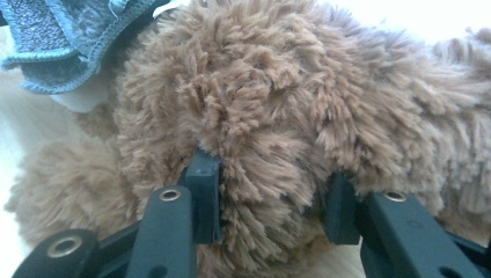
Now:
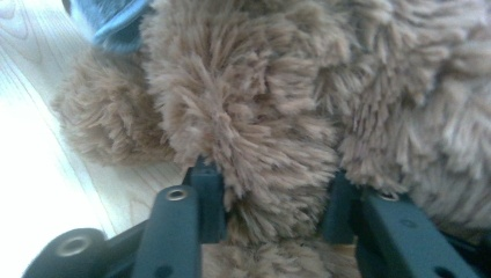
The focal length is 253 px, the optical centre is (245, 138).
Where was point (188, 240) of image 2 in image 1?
on the gripper
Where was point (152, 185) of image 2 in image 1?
hidden
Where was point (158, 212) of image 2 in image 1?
on the gripper
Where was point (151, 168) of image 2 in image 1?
hidden
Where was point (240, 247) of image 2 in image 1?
out of view
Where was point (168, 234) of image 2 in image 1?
on the gripper
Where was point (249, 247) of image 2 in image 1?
out of view
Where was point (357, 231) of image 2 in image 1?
on the gripper
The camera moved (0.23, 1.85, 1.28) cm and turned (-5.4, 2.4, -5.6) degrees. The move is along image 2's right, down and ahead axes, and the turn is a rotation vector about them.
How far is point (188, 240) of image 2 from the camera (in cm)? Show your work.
Match in image 1: it moves with the camera, so can't triangulate
Depth: about 5.4 cm
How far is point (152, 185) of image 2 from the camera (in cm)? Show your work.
Match in image 1: hidden, so can't triangulate
Depth: about 11.5 cm
